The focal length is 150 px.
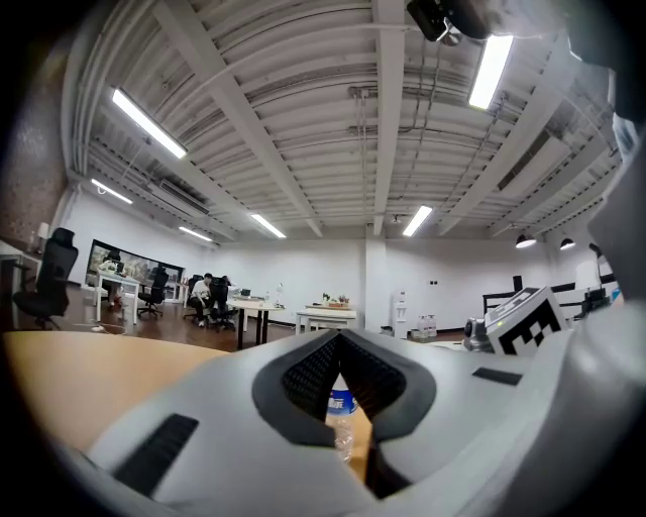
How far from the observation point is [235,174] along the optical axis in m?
2.149

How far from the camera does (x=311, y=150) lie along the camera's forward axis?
181.5cm

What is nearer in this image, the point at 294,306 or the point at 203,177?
the point at 203,177

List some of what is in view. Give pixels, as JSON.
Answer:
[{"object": "bottle", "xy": [341, 408]}]

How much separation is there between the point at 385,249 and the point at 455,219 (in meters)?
1.809

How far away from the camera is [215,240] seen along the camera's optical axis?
12.979 ft

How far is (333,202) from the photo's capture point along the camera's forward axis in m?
3.004

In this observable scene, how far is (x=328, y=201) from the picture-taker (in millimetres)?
2973

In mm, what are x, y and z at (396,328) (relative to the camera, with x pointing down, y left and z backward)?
(1669, -1533, -3128)

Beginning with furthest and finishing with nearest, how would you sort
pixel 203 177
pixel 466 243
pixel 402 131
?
pixel 466 243 → pixel 203 177 → pixel 402 131

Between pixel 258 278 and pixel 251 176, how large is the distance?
2585 millimetres

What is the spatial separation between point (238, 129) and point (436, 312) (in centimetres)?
497.3

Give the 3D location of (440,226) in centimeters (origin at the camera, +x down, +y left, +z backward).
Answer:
(-76.5, -290.2, -341.6)

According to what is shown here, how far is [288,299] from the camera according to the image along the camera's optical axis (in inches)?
143.56

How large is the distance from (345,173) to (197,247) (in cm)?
463.3

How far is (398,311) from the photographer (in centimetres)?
326.4

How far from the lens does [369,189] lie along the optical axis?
8.290 feet

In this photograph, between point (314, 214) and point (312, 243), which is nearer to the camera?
point (314, 214)
